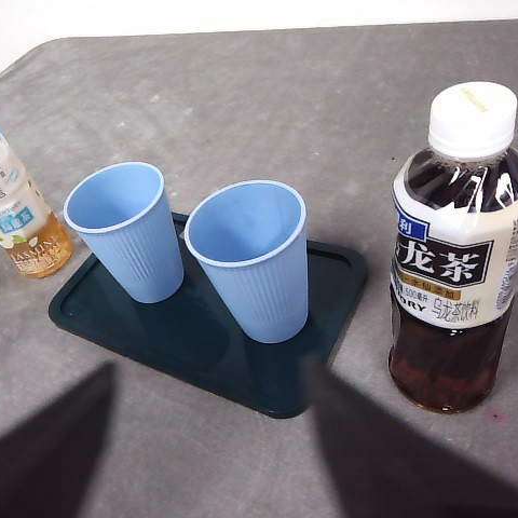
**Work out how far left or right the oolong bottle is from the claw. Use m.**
right 0.107

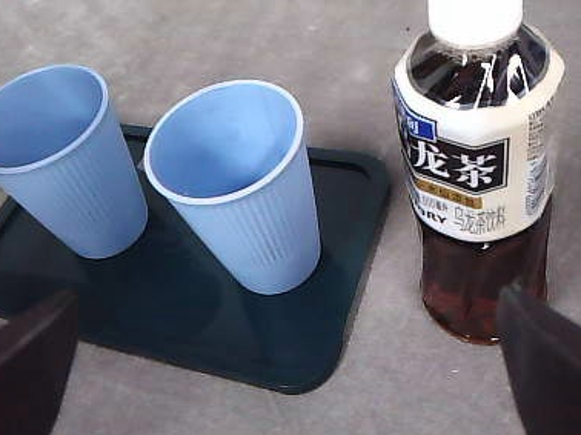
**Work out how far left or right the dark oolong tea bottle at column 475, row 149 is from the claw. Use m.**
right 0.066

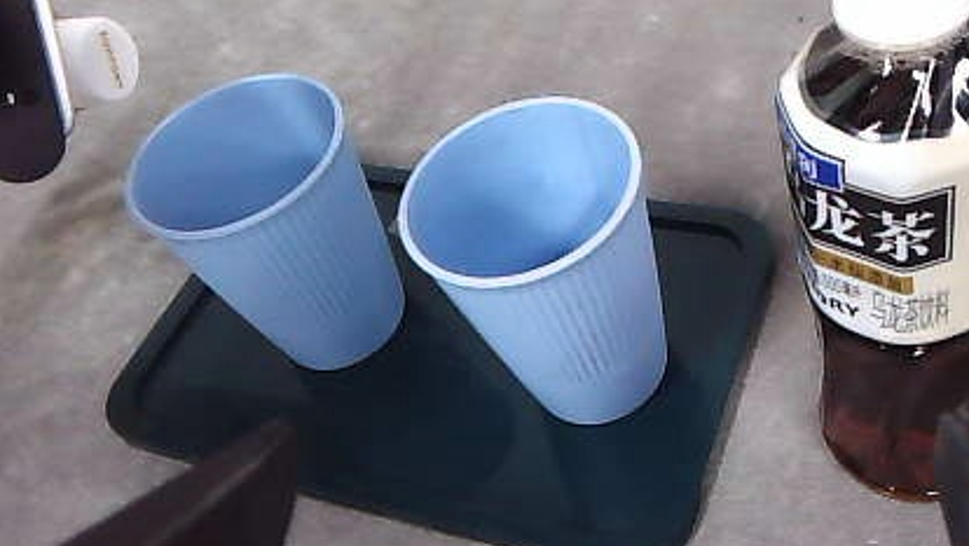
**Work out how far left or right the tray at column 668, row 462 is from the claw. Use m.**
right 0.019

